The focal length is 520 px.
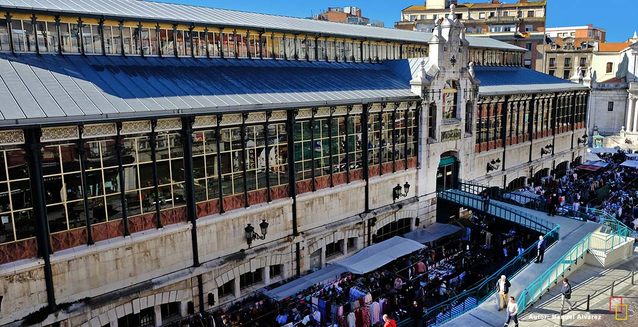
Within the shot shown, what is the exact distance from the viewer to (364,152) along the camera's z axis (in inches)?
1107

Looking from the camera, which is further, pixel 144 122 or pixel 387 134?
pixel 387 134

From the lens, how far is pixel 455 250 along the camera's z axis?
29.4 m

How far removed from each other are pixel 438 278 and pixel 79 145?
1721cm

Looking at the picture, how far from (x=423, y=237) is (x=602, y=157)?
34.3 metres

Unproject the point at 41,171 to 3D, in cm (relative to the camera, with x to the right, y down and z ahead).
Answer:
(-913, 28, 1698)

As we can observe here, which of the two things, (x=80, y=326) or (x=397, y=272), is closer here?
(x=80, y=326)

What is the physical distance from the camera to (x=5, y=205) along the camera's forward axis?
16.7 m

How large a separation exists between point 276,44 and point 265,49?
860 millimetres

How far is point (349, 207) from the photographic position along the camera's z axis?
27.9m

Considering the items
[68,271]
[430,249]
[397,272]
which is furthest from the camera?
[430,249]

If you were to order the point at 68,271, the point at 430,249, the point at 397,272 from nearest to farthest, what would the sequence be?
the point at 68,271, the point at 397,272, the point at 430,249

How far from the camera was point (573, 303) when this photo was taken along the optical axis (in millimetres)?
20625

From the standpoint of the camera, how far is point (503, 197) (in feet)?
117

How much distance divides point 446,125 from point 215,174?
57.6 feet

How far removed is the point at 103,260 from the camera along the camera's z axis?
61.9 ft

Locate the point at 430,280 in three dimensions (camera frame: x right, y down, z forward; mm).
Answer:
(5449, 5716, 25250)

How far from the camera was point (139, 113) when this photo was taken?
61.4 ft

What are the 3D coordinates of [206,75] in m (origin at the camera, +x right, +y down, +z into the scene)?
(-5.35, -4.21, 24.69)

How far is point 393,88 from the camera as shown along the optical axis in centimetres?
3094

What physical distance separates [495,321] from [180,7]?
22.6m

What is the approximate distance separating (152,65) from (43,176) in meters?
8.70

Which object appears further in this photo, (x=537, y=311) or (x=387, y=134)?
(x=387, y=134)
